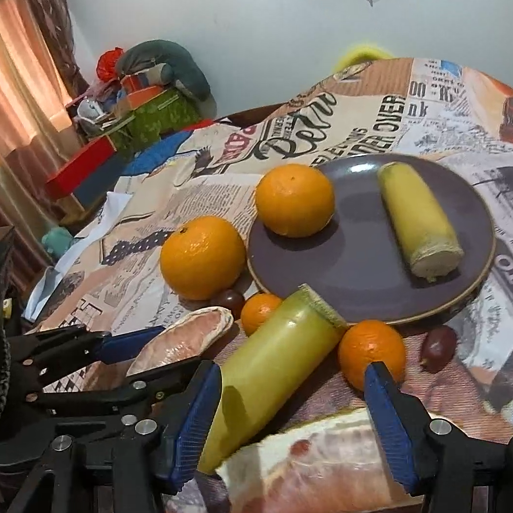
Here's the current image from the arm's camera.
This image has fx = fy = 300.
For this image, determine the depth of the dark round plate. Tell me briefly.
Estimated at 21.5 centimetres.

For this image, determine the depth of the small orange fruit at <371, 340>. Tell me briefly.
Estimated at 13.9 centimetres.

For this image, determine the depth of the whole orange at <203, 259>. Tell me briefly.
Estimated at 19.6 centimetres.

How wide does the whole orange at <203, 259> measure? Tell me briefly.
Roughly 6.3 centimetres.

